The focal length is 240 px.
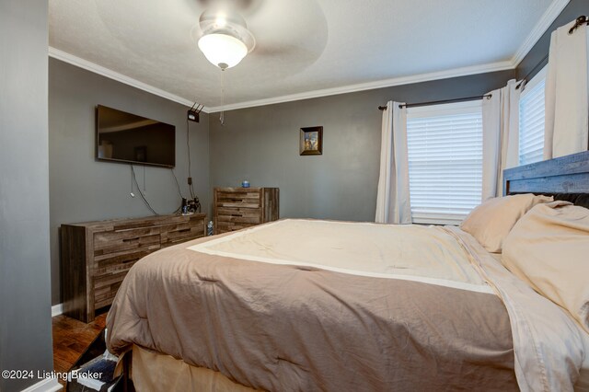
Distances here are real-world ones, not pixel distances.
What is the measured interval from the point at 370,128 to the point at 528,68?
1524mm

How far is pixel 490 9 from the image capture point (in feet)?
5.86

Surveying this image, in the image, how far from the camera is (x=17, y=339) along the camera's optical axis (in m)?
1.24

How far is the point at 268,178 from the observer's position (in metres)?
3.76

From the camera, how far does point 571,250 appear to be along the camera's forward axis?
0.80m

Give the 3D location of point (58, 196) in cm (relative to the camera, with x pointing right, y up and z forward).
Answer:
(-231, 0, 234)

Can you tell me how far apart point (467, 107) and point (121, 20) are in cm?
345

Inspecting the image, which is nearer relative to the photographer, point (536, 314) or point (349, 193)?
point (536, 314)

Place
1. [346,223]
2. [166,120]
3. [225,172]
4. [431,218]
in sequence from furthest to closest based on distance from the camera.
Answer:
[225,172]
[166,120]
[431,218]
[346,223]

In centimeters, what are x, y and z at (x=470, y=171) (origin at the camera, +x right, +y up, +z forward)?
(201, 28, 274)

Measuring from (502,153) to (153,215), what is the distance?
4.18 m

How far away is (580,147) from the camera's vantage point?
1.38 m

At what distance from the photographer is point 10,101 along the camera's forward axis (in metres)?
1.22

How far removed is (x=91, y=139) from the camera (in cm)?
261

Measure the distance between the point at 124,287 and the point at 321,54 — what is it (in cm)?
246

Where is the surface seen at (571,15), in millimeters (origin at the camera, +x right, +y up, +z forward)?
(1865, 1219, 1617)

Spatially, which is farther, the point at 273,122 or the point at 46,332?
the point at 273,122

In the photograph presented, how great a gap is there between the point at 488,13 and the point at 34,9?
2946mm

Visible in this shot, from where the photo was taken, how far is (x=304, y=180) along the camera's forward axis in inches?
139

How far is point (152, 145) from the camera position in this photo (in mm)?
3168

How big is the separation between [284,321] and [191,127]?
12.3 feet

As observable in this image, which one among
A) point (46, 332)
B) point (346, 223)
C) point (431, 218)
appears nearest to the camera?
point (46, 332)
